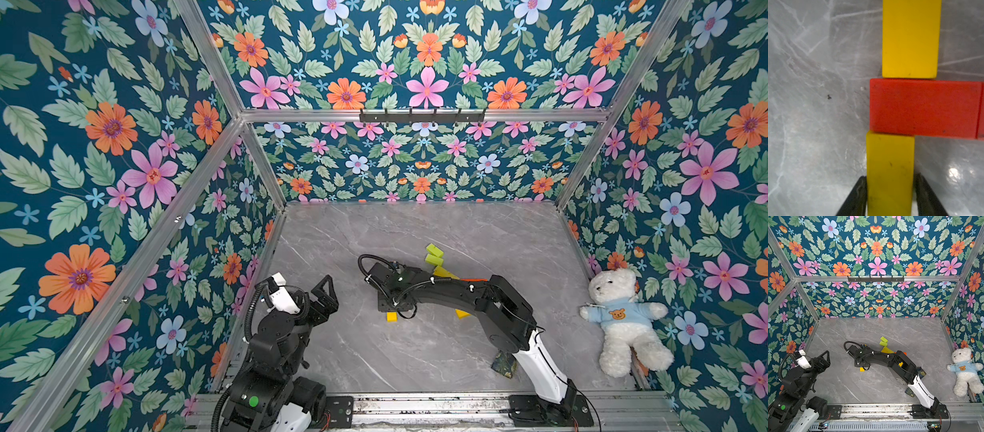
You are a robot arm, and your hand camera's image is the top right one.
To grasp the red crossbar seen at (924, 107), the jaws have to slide right.
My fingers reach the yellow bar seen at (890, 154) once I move 2 mm to the right, 28 mm up and 2 mm back.
